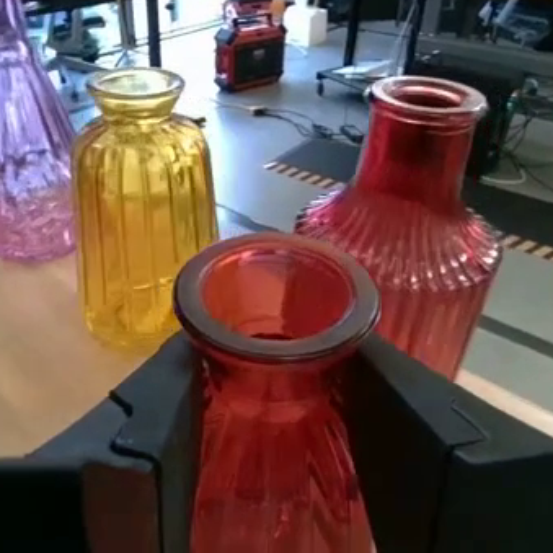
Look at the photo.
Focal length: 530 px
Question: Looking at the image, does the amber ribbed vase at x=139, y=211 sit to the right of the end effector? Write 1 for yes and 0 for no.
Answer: 0

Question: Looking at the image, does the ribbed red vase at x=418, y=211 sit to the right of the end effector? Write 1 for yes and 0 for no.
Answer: 1

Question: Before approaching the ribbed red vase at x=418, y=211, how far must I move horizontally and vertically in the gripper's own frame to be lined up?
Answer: right 3.9 centimetres, up 2.0 centimetres

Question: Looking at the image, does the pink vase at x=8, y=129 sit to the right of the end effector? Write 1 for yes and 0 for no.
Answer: 0

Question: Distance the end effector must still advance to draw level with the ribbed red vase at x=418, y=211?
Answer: roughly 3.5 centimetres

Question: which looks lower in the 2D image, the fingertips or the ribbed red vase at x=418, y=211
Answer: the fingertips

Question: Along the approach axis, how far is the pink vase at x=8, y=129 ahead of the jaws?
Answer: roughly 17.0 centimetres

